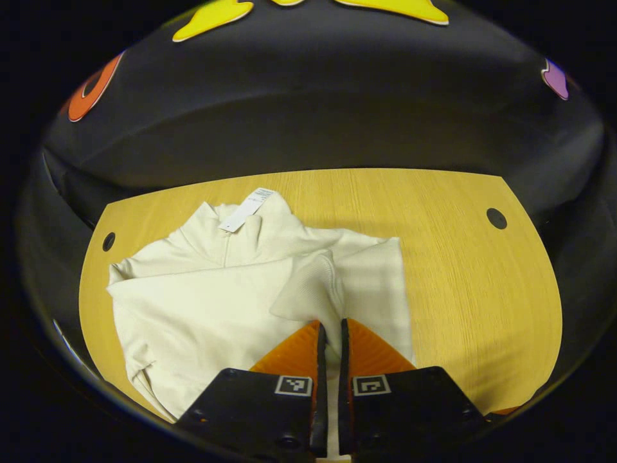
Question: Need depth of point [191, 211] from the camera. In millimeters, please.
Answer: 346 millimeters

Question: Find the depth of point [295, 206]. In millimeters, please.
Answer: 324 millimeters

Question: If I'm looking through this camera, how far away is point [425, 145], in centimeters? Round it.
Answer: 29 centimeters

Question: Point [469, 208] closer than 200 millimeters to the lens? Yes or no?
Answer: No

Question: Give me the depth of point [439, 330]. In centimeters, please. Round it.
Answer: 19 centimeters

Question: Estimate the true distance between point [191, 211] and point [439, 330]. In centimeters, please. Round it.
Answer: 46 centimeters

